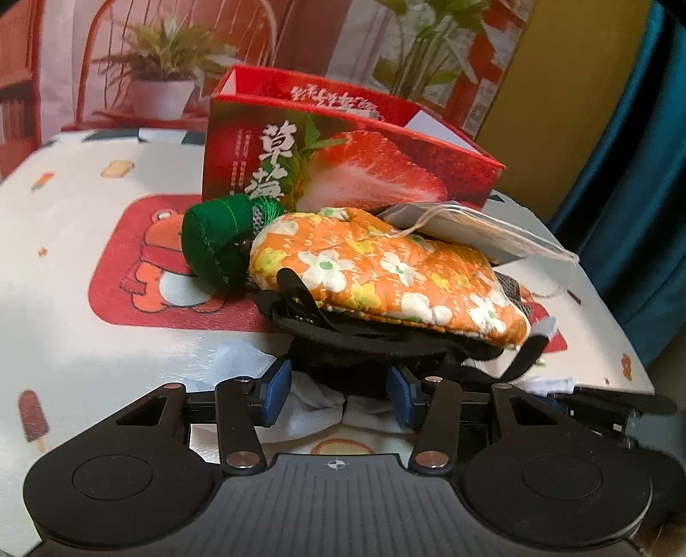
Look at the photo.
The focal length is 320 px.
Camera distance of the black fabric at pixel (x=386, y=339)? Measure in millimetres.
Estimated at 170mm.

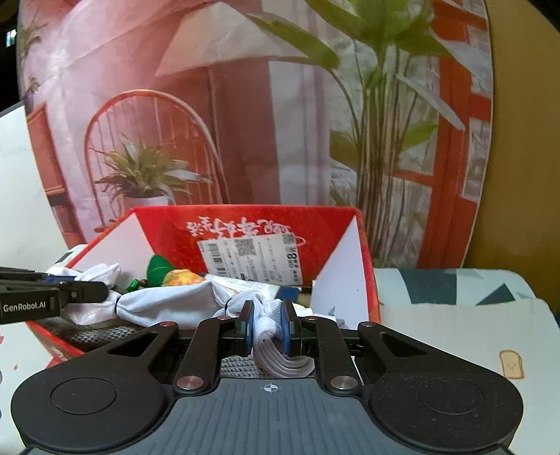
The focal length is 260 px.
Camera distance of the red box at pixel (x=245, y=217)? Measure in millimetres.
Estimated at 311mm.

